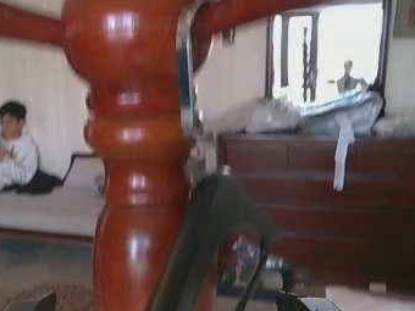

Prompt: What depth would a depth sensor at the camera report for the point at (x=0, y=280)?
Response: 2.85 metres.

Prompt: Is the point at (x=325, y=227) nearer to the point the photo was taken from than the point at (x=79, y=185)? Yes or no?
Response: Yes.

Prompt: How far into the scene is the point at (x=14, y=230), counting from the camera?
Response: 3.03 metres.

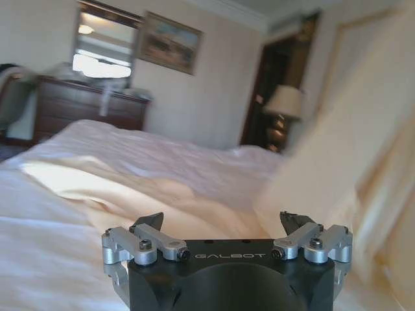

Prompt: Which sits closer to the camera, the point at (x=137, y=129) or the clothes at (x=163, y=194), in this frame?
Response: The clothes at (x=163, y=194).

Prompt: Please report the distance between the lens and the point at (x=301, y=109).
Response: 2.73 metres.

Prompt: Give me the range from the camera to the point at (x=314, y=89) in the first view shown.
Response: 3.20 metres.

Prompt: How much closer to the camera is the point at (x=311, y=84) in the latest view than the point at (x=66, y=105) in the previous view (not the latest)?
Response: 0.80 metres.

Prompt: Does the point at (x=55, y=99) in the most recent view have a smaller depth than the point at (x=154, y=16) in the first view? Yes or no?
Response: No.

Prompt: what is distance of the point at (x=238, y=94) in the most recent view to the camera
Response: 3.99 metres.

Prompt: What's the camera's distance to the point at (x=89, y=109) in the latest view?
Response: 2.89 metres.

